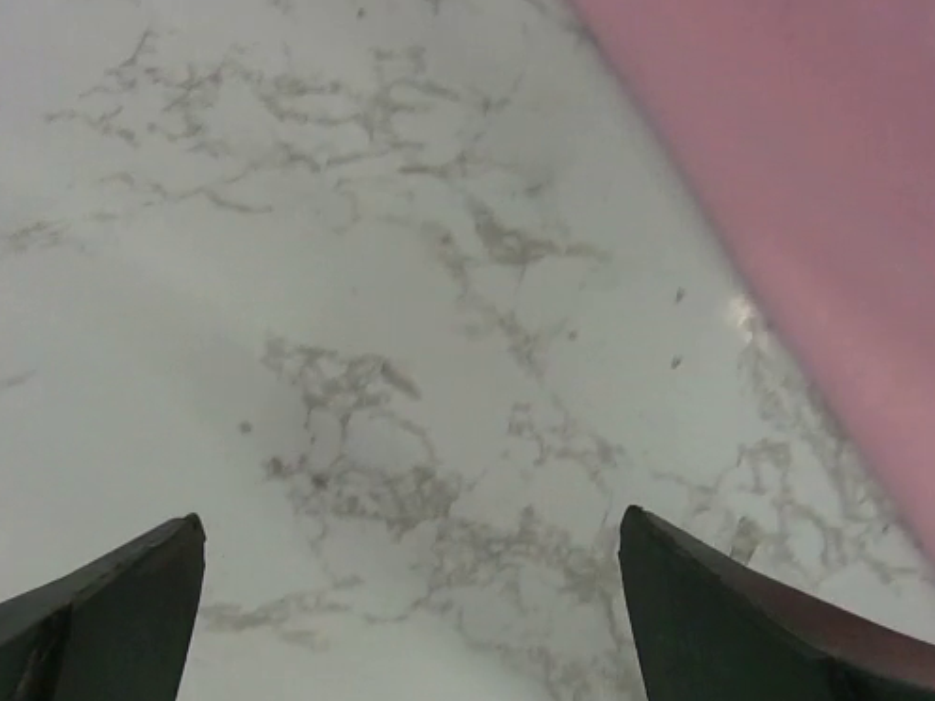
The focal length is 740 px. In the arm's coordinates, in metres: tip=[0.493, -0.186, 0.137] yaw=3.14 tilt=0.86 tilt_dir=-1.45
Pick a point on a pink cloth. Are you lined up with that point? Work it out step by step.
Pink cloth: pixel (830, 117)
Where the gripper would land if it went straight down: (459, 480)
Gap right in the image ≈ 0.122 m
Gap up in the image ≈ 0.118 m
Image right, in the arm's axes = (cos(yaw), sin(yaw)) = (cos(3.14), sin(3.14)) = (-1.000, 0.002)
Image up, in the arm's axes = (-sin(yaw), cos(yaw)) = (-0.002, -1.000)
Move = gap right × image right + gap up × image up = 0.122 × (-1.000, 0.002) + 0.118 × (-0.002, -1.000) = (-0.122, -0.118) m
New position = tip + move = (0.493, -0.186) + (-0.122, -0.118) = (0.371, -0.304) m
Length of the move = √((-0.122)² + (-0.118)²) = 0.170 m
Lined up (within 0.02 m)? 0.170 ≥ 0.02, so no
